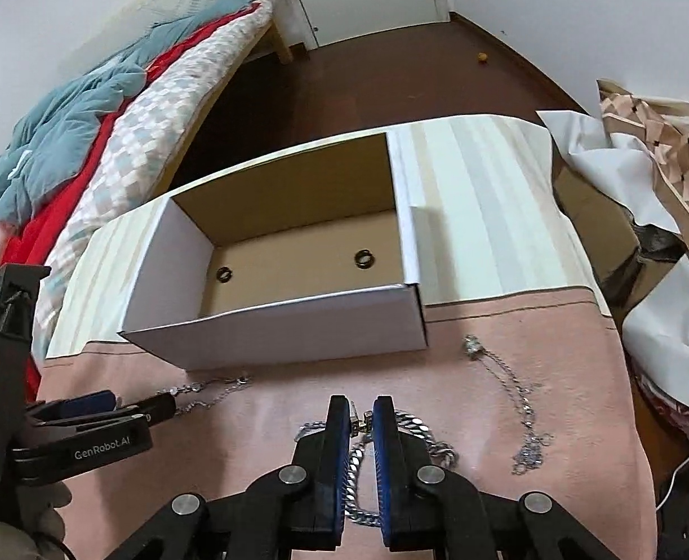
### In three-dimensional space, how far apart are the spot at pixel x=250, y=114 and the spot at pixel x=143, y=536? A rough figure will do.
175 centimetres

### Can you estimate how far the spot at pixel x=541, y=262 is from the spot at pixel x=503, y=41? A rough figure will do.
163 centimetres

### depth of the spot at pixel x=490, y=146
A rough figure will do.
28 centimetres

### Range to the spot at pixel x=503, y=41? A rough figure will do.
122 centimetres

